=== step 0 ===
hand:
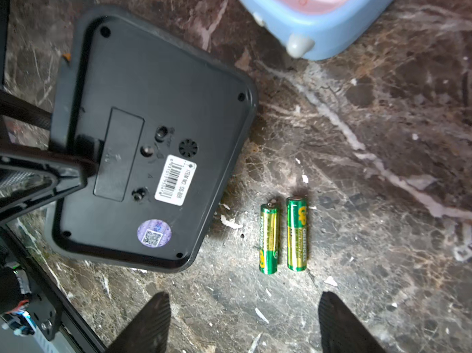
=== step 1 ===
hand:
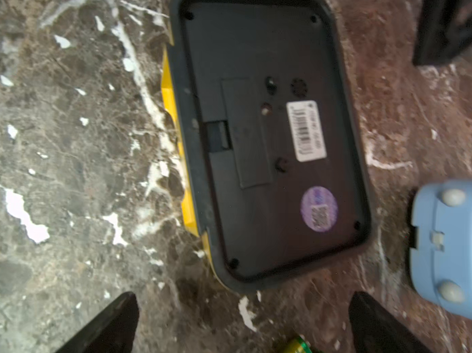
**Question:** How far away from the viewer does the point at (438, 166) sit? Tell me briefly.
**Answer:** It's about 20.2 centimeters away.

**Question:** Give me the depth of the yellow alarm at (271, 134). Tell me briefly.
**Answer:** The camera is 12.4 centimeters from the yellow alarm at (271, 134).

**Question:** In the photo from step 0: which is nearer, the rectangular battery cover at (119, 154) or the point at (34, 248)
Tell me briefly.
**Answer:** The closer one is the rectangular battery cover at (119, 154).

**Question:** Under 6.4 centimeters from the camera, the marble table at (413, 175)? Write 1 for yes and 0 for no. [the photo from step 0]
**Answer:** 0

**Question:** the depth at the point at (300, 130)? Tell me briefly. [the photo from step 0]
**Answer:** 15.7 centimeters from the camera.

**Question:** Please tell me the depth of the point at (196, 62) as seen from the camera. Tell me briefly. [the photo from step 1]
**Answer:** Around 11.9 centimeters.

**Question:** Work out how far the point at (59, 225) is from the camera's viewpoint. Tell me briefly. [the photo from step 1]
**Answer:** Around 12.6 centimeters.

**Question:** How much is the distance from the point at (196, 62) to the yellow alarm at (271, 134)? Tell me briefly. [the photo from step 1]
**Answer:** Roughly 5.3 centimeters in a straight line.

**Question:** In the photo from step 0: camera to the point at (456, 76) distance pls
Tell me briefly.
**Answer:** I'd say 11.6 centimeters.

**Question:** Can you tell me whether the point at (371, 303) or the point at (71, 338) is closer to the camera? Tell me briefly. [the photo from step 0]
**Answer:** Going with the point at (371, 303).

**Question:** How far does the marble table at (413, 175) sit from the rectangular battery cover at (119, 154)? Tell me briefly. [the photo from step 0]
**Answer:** Roughly 17.7 centimeters in a straight line.

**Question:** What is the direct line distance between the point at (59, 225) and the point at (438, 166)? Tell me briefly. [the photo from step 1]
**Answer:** Somewhere around 29.1 centimeters.

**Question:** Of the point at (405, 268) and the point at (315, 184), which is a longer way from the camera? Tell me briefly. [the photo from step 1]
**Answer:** The point at (405, 268), it's more distant.

